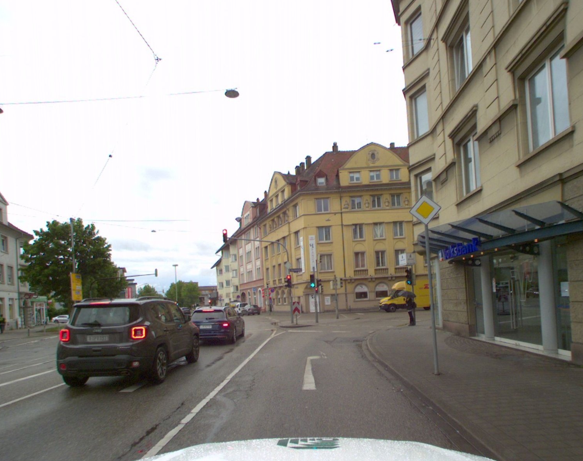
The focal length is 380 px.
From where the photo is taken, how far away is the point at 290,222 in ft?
156

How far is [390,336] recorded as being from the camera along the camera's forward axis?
502 inches

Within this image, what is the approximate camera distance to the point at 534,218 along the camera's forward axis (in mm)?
7264

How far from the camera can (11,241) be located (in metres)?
44.4

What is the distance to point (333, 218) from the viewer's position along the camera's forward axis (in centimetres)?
4364

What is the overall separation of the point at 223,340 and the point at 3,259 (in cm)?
4057

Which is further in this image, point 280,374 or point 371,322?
point 371,322

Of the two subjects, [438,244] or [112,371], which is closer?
[112,371]

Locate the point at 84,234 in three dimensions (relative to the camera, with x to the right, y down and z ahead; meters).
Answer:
(-20.26, 0.55, 38.18)

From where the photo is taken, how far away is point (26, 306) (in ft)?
152

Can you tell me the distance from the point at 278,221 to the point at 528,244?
147 ft

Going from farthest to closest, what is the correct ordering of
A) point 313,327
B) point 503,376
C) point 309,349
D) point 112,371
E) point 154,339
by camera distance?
point 313,327, point 309,349, point 154,339, point 112,371, point 503,376

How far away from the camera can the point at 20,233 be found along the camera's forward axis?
45.5 metres

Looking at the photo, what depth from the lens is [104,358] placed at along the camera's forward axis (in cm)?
609

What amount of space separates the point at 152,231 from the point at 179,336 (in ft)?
111

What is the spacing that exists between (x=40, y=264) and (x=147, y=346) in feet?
113

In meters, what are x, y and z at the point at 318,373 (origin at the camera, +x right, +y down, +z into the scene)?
(0.56, 2.82, 7.19)

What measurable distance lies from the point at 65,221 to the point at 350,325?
31206mm

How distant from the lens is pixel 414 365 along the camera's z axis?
23.6 feet

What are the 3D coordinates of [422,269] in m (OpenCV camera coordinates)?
(14.88, 4.35, 42.04)

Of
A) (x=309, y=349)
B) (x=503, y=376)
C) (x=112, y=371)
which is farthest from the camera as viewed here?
(x=309, y=349)

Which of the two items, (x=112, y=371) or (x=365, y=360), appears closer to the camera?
(x=112, y=371)

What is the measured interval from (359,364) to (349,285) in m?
34.8
